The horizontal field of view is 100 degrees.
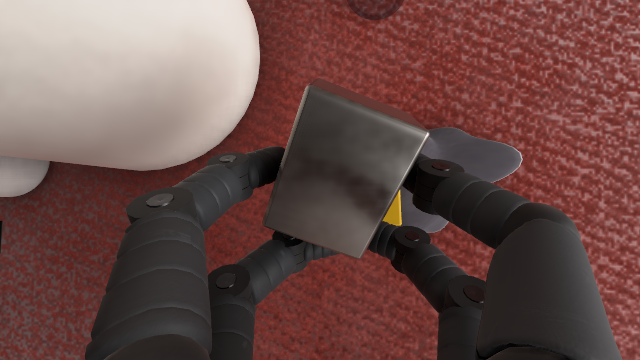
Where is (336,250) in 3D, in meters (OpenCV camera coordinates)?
(0.007, 0.029, 0.113)

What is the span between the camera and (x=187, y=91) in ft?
0.51

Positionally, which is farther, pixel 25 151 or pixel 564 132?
pixel 564 132

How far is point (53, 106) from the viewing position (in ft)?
0.35

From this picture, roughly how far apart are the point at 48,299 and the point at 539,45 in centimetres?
47.8

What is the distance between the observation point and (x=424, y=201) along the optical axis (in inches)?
3.94

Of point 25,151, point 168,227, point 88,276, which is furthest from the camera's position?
point 88,276

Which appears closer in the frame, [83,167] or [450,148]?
[450,148]

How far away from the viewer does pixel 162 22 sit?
116mm

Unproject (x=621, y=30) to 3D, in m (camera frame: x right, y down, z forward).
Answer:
(0.252, -0.125, 0.225)

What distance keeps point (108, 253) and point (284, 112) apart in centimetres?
19.8

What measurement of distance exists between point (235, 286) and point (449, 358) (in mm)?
71

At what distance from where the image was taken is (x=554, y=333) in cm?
4.1

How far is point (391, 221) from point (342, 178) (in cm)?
12.0

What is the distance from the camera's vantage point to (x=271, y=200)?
0.11 metres

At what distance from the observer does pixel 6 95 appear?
9.1 cm

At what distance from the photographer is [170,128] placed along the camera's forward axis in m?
0.17

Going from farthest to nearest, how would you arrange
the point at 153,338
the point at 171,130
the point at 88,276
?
the point at 88,276 → the point at 171,130 → the point at 153,338

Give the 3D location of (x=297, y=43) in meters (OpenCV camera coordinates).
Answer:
(-0.020, -0.120, 0.238)

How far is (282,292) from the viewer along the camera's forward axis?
0.749 feet

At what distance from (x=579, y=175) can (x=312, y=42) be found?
0.819 ft

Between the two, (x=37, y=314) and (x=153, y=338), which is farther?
(x=37, y=314)

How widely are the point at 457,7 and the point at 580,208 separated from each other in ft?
0.65
